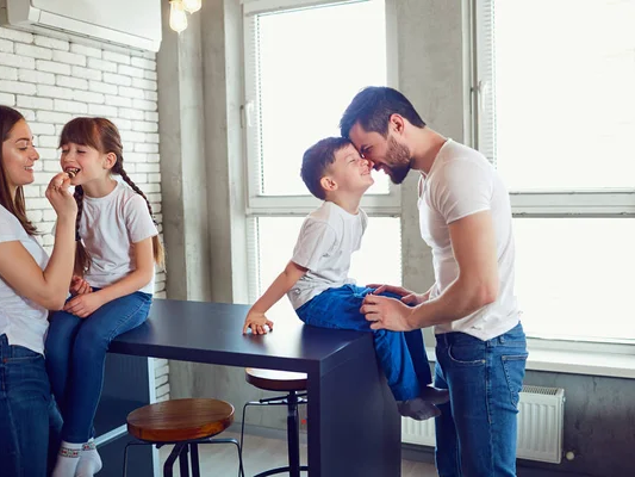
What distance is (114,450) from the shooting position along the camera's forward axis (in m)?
3.09

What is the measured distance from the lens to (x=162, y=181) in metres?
4.54

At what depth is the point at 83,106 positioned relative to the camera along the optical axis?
398 centimetres

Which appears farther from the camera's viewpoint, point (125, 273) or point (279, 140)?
point (279, 140)

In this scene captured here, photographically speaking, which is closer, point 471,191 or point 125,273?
point 471,191

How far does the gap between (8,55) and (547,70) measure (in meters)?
2.79

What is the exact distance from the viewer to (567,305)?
12.2 ft

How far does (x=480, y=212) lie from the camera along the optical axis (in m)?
1.82

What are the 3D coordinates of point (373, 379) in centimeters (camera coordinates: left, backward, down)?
(-18, -218, 45)

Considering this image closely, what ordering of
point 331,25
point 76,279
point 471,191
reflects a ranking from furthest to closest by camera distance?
1. point 331,25
2. point 76,279
3. point 471,191

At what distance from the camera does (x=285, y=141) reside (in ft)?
14.8

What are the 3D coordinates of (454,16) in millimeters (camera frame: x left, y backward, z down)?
(-738, -3701, -1197)

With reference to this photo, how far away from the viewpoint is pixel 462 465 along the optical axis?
2046 millimetres

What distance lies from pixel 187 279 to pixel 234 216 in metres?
0.51

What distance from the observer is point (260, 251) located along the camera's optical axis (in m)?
4.69

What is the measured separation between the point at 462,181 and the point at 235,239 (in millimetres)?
2886

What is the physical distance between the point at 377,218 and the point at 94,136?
2.20 meters

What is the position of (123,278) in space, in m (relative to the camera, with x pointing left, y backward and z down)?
(0.67, -2.38, 0.14)

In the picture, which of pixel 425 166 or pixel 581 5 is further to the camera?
pixel 581 5

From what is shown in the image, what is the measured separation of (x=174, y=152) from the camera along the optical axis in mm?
4460

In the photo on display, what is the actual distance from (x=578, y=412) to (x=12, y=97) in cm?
334

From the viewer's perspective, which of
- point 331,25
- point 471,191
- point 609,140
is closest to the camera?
point 471,191

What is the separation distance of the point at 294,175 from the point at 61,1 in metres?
1.72
